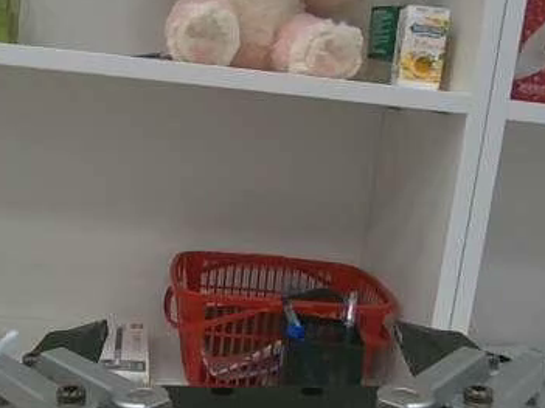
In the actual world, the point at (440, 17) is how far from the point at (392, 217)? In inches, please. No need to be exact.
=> about 10 in
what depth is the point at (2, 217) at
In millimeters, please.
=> about 759 mm
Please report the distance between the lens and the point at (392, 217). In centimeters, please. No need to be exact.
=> about 74 cm
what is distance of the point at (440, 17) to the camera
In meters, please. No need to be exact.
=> about 0.59 m
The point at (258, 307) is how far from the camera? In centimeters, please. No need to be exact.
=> about 63 cm
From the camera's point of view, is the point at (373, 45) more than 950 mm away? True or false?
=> false
